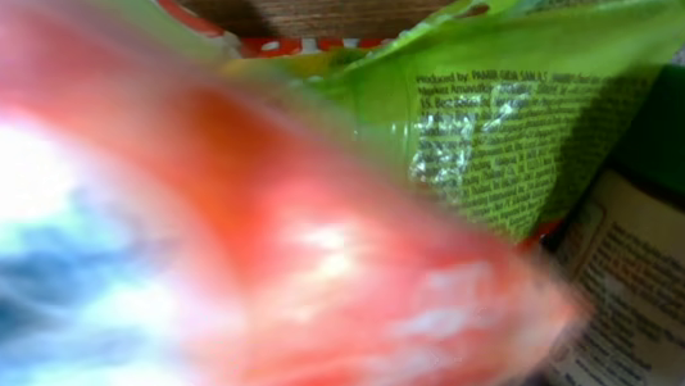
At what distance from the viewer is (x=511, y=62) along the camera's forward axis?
7.4 centimetres

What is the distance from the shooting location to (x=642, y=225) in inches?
3.38

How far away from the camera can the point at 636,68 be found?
0.085m

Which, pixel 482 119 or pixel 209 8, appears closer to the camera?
pixel 482 119

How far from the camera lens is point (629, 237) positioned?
8.8cm

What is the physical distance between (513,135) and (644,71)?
3.5 cm

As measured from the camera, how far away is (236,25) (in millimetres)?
101

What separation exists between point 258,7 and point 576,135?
0.252 ft

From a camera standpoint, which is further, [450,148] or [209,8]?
[209,8]

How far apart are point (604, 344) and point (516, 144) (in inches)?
2.03

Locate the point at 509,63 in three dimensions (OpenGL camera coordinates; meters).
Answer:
(0.030, 0.023, -0.075)

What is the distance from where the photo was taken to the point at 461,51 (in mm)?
71

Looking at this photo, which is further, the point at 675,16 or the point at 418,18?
the point at 418,18

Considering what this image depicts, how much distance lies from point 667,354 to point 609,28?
0.066 m

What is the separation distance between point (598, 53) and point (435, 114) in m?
0.035

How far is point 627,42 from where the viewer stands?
3.14 inches

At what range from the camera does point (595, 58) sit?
7.8 centimetres

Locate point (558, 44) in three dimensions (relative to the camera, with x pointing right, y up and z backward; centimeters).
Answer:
(4.0, 2.8, -7.7)

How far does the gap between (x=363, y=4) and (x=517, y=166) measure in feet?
0.173

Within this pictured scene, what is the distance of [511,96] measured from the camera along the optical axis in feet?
0.250

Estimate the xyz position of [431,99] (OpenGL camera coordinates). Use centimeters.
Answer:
(1.5, 1.6, -7.1)
